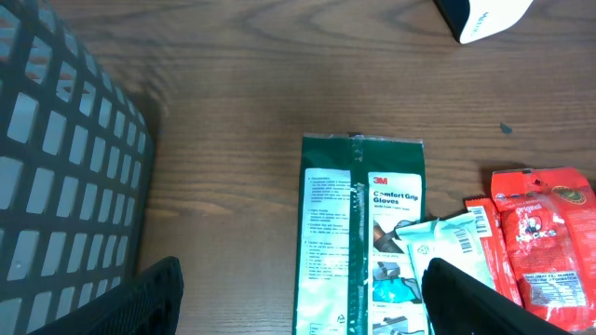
Taking horizontal pixel position as a number rising toward the right, does the red packet at <480, 206> score lower than the green packet at <363, 181>?
=> no
Would pushing the red packet at <480, 206> toward the gripper mean moving it leftward in the camera's view?
=> yes
